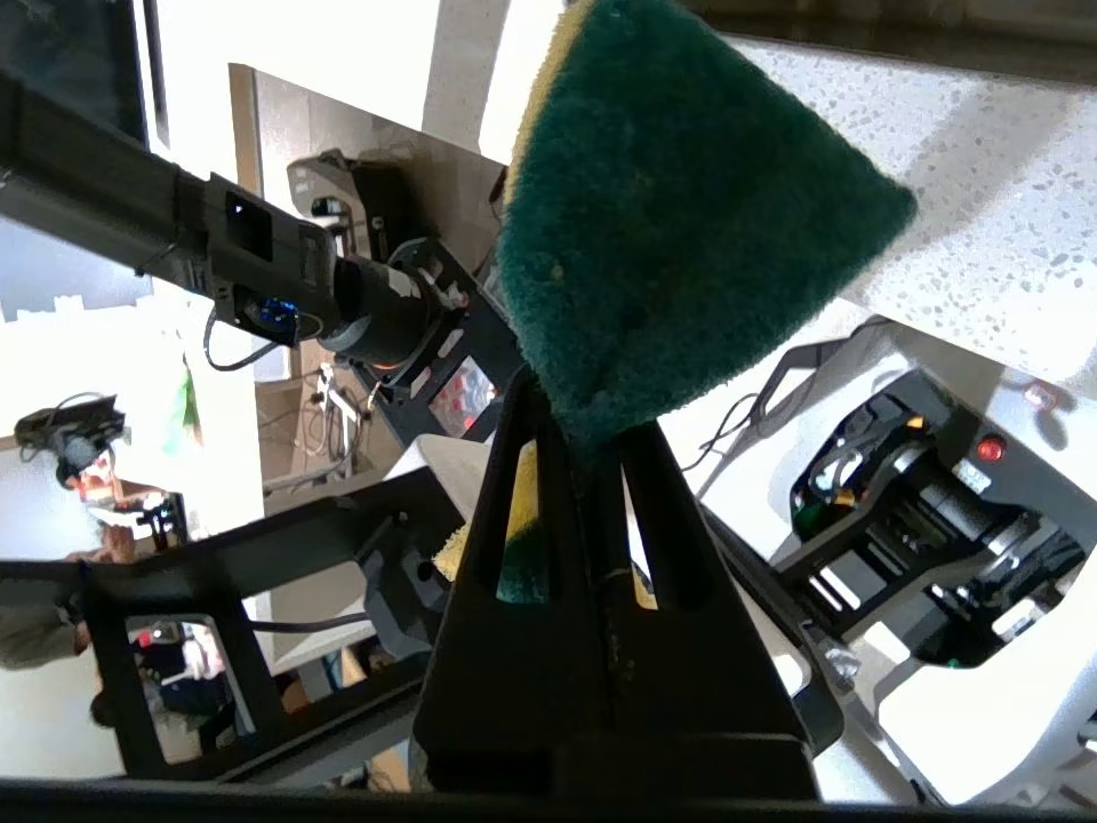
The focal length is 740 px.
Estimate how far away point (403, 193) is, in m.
2.319
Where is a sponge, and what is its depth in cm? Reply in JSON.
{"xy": [699, 213], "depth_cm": 9.9}
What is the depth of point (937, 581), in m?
0.925
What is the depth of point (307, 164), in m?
2.352
